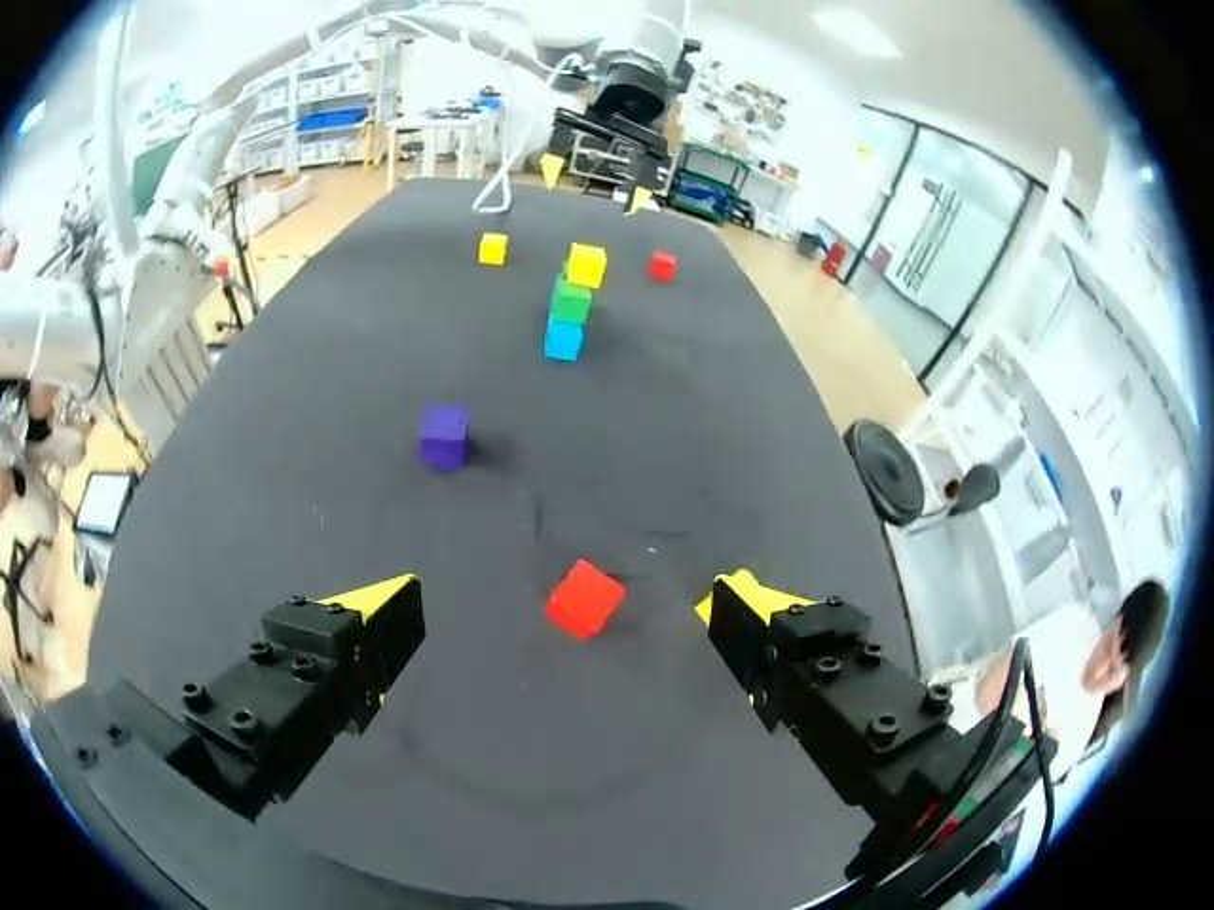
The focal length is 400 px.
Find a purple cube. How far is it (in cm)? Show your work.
Position in the image: (444, 421)
Edges: (444, 404), (444, 469)
Span in the image = 469 - 404 = 65 px
Real span ≈ 4.4 cm
Distance = focal length * real span / span in the image = 400 * 4.4 / 65 = 27.1 cm
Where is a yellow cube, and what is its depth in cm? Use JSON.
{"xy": [588, 260], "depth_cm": 32.7}
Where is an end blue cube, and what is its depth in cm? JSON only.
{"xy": [562, 340], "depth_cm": 35.0}
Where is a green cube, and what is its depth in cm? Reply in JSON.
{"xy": [571, 302], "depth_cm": 33.7}
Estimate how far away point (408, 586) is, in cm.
9.3
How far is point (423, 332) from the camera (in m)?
0.351
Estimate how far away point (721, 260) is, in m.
0.659
